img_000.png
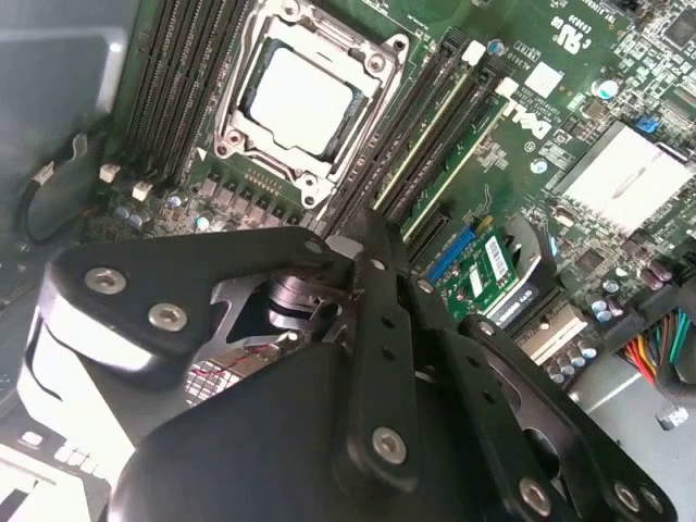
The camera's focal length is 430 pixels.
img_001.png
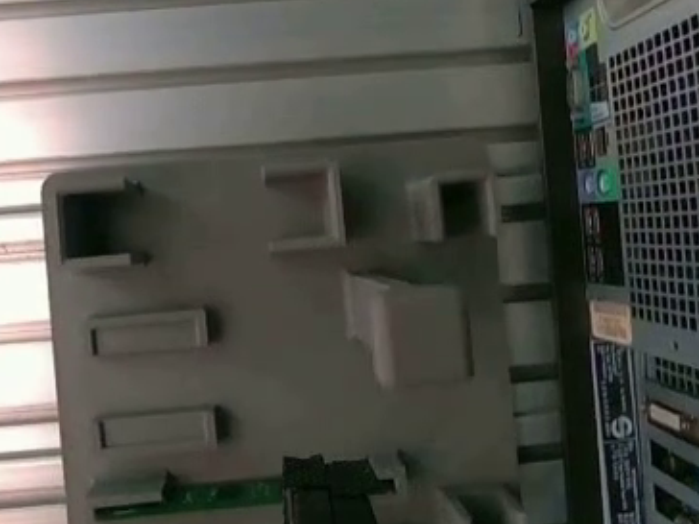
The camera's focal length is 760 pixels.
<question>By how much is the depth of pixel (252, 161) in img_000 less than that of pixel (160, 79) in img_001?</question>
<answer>125 millimetres</answer>
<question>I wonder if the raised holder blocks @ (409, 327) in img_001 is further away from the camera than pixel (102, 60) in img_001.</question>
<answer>no</answer>
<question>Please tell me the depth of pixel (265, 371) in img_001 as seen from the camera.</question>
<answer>367 millimetres</answer>
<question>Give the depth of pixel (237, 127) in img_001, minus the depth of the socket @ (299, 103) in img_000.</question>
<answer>153 millimetres</answer>
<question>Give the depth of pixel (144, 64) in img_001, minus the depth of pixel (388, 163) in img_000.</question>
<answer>132 millimetres</answer>
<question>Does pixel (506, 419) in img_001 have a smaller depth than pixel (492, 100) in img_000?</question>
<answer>no</answer>
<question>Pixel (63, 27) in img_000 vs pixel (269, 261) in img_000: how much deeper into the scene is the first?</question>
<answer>71 millimetres</answer>
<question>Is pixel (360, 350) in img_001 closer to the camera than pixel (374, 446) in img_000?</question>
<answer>no</answer>
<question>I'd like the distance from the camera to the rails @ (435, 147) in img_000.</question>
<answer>220 millimetres</answer>
